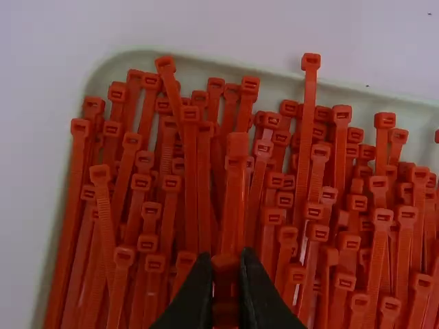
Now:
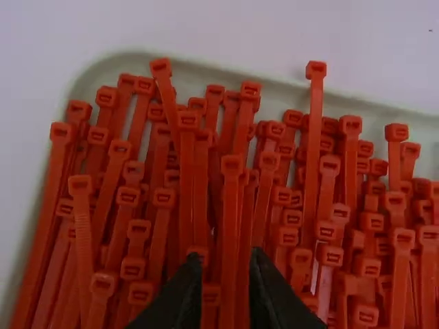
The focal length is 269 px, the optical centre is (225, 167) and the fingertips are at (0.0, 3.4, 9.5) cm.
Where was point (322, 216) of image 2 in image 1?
[312, 198]
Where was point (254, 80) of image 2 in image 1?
[254, 73]
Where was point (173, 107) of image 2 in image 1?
[178, 102]
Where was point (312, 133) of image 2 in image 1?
[305, 123]
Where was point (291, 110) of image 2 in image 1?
[287, 100]
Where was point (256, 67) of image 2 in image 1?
[256, 59]
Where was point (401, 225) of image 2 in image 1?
[382, 205]
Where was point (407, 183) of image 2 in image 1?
[392, 167]
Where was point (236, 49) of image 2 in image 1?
[236, 41]
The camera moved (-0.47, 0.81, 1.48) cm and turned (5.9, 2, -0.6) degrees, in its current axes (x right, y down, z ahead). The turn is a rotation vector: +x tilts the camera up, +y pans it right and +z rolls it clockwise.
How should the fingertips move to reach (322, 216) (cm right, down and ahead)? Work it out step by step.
Same point in image 1: (312, 198)
Lens distortion: small
Corrected for the turn = (312, 198) rotated by (-5.9, -2, 0.6) degrees = (303, 227)
Disparity in x = 303 - 322 = -19 px
Pixels from centre = 303 - 225 = 78 px
Depth = (focal length * move right - pixels from centre * move ahead) / disparity = (269 * (-0.47) - 78 * 1.48) / (-19) = (-126.43 - 115.44) / (-19) = -241.87 / (-19) = 12.7 cm
Right of the camera = (x - centre x) * depth / focal length = (322 - 225) * 12.7 / 269 = 4.6 cm
Down from the camera = (y - centre y) * depth / focal length = (216 - 167) * 12.7 / 269 = 2.3 cm
From the fingertips = (right, down, depth) - fingertips = (4.6, 2.3, 12.7) - (0.0, 3.4, 9.5) = (4.6, -1.1, 3.2) cm
Would the fingertips close on that exact spot? no
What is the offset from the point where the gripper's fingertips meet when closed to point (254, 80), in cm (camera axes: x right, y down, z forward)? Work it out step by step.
Same point in image 1: (254, 73)
Lens distortion: small
Corrected for the turn = (254, 73) rotated by (-5.9, -2, 0.6) degrees = (245, 104)
Disparity in y = 104 - 80 = 24 px
Pixels from centre = 104 - 167 = -63 px
Depth = (focal length * move down - pixels from centre * move ahead) / disparity = (269 * 0.81 - (-63) * 1.48) / 24 = (217.89 - (-93.24)) / 24 = 311.13 / 24 = 13.0 cm
Right of the camera = (x - centre x) * depth / focal length = (254 - 225) * 13.0 / 269 = 1.4 cm
Down from the camera = (y - centre y) * depth / focal length = (80 - 167) * 13.0 / 269 = -4.2 cm
From the fingertips = (right, down, depth) - fingertips = (1.4, -4.2, 13.0) - (0.0, 3.4, 9.5) = (1.4, -7.6, 3.5) cm
Would the fingertips close on that exact spot? no
